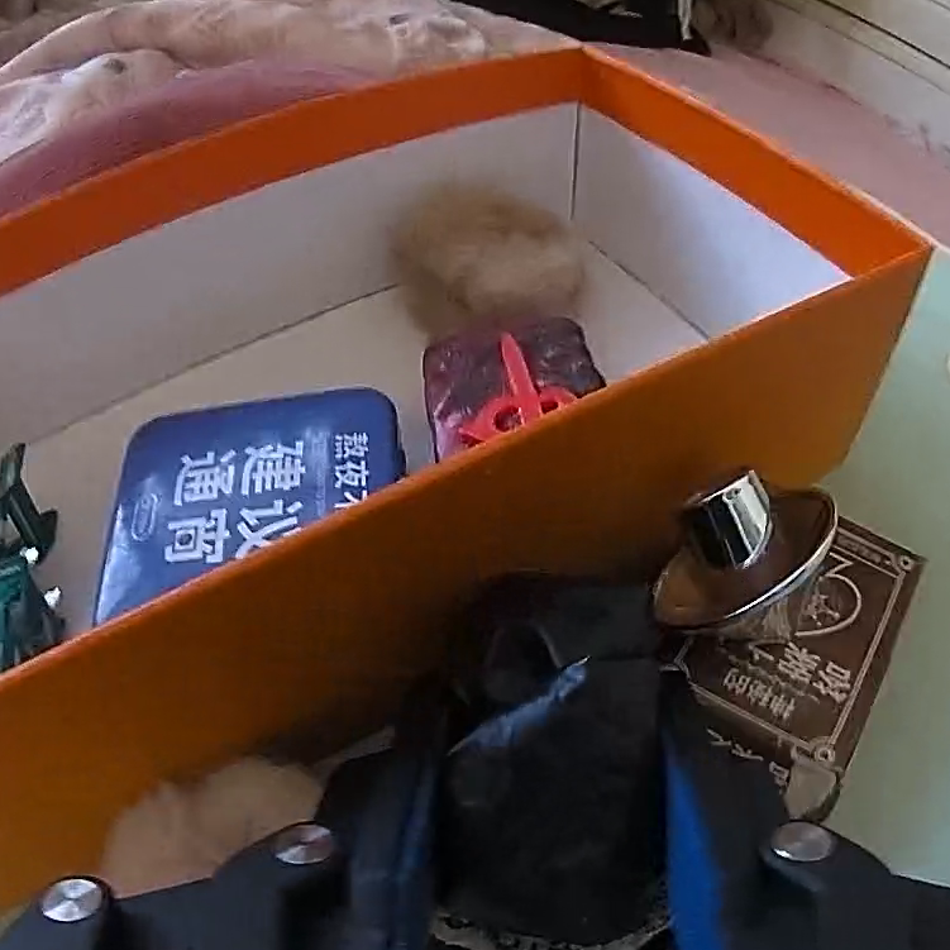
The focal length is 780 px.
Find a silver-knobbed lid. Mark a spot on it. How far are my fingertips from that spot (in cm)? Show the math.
Where the fingertips would meet: at (543, 703), depth: about 13.1 cm
Silver-knobbed lid: at (750, 553), depth: about 12.4 cm
Forward = object depth - fingertip depth = 12.4 - 13.1 = -0.7 cm
Right of the fingertips: about 3.4 cm
Down from the fingertips: about -2.6 cm
Straight-line distance = sqrt(forward^2 + right^2 + down^2) = sqrt((-0.7)^2 + 3.4^2 + (-2.6)^2) = 4.3 cm
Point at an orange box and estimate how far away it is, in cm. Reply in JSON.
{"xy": [244, 667], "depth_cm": 9.8}
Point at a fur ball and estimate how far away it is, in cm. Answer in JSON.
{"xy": [491, 243], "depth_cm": 19.2}
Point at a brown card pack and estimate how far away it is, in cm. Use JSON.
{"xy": [814, 654], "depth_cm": 13.3}
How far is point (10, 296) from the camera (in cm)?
15.3
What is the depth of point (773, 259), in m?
0.180
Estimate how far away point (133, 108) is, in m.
0.229
